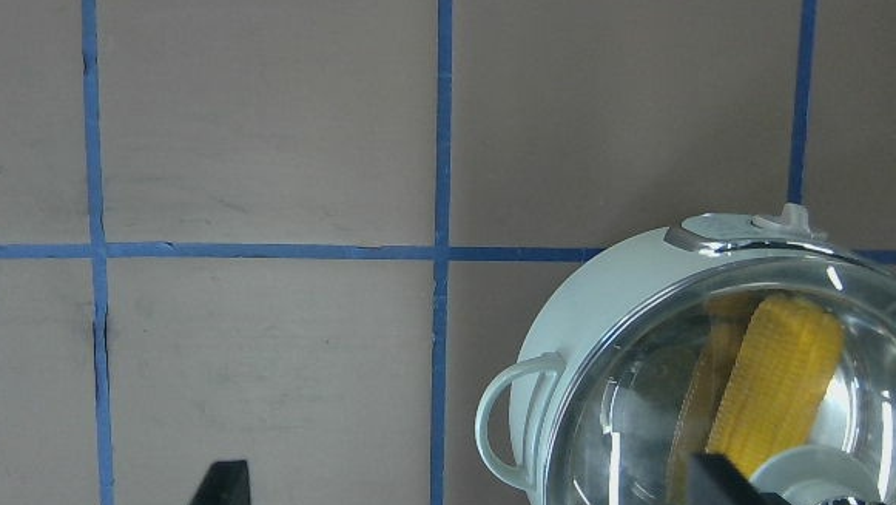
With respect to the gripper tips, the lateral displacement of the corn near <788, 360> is 20.4 cm to the right.
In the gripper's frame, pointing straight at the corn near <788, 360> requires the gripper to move down.
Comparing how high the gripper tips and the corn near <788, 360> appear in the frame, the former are lower.
